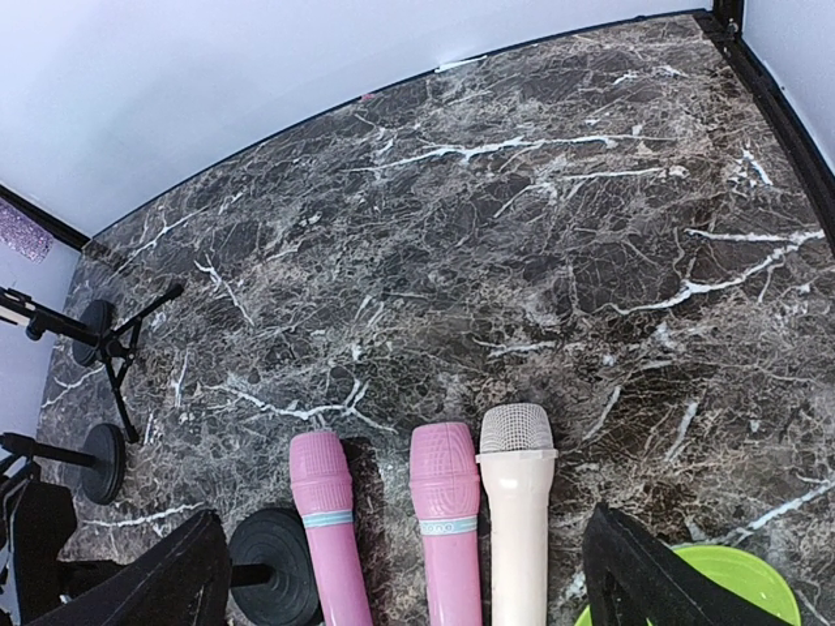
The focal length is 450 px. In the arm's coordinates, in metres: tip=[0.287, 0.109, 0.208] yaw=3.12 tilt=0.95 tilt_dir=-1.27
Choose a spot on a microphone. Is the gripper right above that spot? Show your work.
Microphone: pixel (445, 485)
Going straight down, the gripper lands at: (524, 517)
Gap right in the picture ~ -0.046 m
Gap up in the picture ~ 0.021 m
Picture right, in the arm's axes = (cos(yaw), sin(yaw)) = (cos(3.12), sin(3.12)) = (-1.000, 0.022)
Picture up, in the arm's axes = (-sin(yaw), cos(yaw)) = (-0.022, -1.000)
Move = gap right * picture right + gap up * picture up = -0.046 * (-1.000, 0.022) + 0.021 * (-0.022, -1.000) = (0.046, -0.022) m
New position = tip + move = (0.287, 0.109) + (0.046, -0.022) = (0.333, 0.087) m
Length of the move = sqrt(0.046**2 + (-0.022)**2) = 0.051 m
Lined up (within 0.02 m)? 0.051 >= 0.02, so no
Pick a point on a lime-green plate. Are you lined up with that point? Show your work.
Lime-green plate: pixel (732, 567)
Going straight down, the gripper lands at: (524, 517)
Gap right in the picture ~ 0.123 m
Gap up in the picture ~ -0.050 m
Picture right, in the arm's axes = (cos(yaw), sin(yaw)) = (cos(3.12), sin(3.12)) = (-1.000, 0.022)
Picture up, in the arm's axes = (-sin(yaw), cos(yaw)) = (-0.022, -1.000)
Move = gap right * picture right + gap up * picture up = 0.123 * (-1.000, 0.022) + (-0.050) * (-0.022, -1.000) = (-0.122, 0.053) m
New position = tip + move = (0.287, 0.109) + (-0.122, 0.053) = (0.165, 0.162) m
Length of the move = sqrt((-0.122)**2 + 0.053**2) = 0.133 m
Lined up (within 0.02 m)? 0.133 >= 0.02, so no
